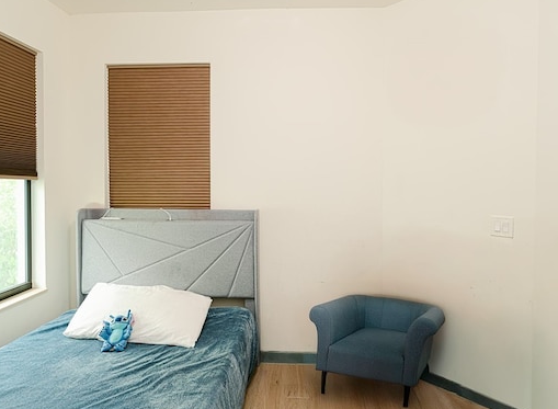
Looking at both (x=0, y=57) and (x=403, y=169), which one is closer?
(x=0, y=57)

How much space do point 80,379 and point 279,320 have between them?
168 cm

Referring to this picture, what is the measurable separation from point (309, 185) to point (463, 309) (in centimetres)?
137

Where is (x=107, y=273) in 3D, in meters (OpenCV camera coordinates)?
(-1.30, 0.53, 3.21)

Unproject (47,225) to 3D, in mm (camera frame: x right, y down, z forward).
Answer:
(-1690, 152, 3035)

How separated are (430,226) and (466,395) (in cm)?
113

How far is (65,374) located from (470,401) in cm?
250

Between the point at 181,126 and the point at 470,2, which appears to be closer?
the point at 470,2

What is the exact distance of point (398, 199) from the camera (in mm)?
3307

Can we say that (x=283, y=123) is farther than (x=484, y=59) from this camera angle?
Yes

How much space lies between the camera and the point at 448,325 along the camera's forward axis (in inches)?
122

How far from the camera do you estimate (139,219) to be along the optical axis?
10.9 feet

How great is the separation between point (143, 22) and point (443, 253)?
9.44 ft

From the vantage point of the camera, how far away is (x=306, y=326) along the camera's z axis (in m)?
3.45

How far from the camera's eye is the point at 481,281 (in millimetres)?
2900

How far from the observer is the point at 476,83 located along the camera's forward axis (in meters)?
2.87

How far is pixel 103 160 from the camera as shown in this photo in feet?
11.1

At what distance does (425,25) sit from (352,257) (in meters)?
1.79

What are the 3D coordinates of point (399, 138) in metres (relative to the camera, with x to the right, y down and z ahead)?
(0.90, -0.50, 3.29)

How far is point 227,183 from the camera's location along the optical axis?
134 inches

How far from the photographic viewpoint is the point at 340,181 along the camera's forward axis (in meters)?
3.38
